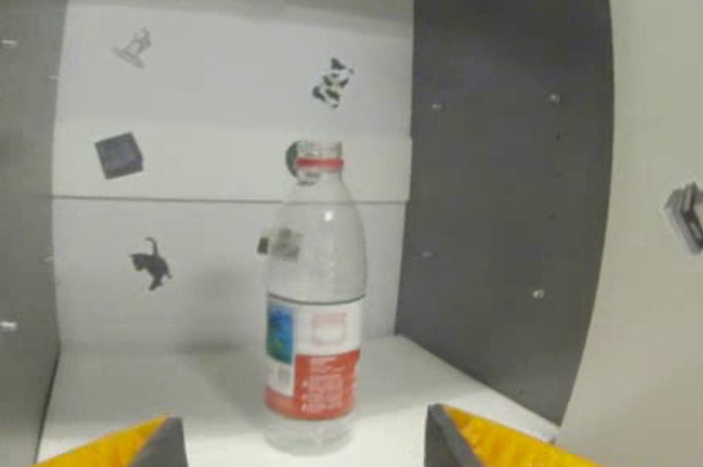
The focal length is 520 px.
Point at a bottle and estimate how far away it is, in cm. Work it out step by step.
Location: (319, 234)
Edges: (267, 297), (362, 297)
Apparent size = 362 − 267 = 95 px
Real size ≈ 6.1 cm
Depth = focal length × real size / apparent size = 520 × 6.1 / 95 = 33.4 cm
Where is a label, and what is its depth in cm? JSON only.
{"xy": [312, 331], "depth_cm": 30.9}
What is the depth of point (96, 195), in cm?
46.8
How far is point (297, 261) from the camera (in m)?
0.316
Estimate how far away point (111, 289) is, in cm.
47.6
